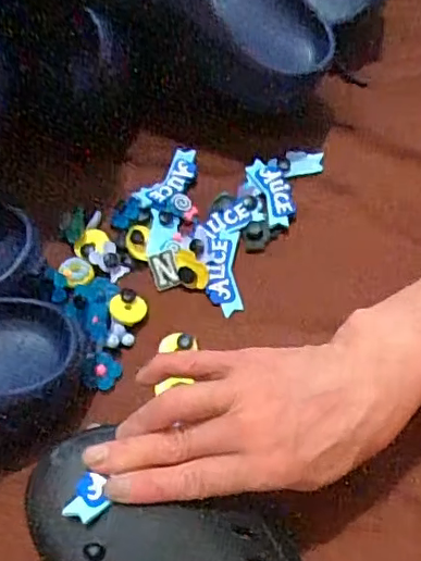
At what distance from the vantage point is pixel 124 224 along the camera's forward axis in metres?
0.45

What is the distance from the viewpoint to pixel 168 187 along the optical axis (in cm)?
46.1

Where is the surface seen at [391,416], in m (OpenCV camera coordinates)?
(0.089, 0.068, 0.298)

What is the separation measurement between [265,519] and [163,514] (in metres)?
0.07

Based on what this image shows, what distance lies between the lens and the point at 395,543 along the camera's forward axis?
1.077 feet

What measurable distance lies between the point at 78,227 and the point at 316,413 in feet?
0.78

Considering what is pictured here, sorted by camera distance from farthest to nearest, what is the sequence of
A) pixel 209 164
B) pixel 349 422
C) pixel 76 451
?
pixel 209 164 → pixel 76 451 → pixel 349 422

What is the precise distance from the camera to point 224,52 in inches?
18.06

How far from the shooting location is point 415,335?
0.30 m

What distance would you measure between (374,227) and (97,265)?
202 millimetres

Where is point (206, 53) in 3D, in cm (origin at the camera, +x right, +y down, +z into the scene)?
(-0.2, -16.1, 46.2)

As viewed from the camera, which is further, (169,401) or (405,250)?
(405,250)

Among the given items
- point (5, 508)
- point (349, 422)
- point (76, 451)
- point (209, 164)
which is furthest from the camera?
point (209, 164)

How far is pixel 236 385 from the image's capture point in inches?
11.93

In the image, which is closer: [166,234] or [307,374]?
[307,374]

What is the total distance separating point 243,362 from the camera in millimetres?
313

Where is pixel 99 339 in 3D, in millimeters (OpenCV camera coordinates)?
(-70, 39, 402)

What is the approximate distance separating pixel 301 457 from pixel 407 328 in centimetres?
8.4

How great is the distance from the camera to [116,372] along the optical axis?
398mm

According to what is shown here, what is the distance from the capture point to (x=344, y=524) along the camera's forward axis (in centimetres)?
33.6

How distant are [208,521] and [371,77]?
0.36 meters

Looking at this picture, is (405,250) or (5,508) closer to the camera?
(5,508)

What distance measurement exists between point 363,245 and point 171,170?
0.15 meters
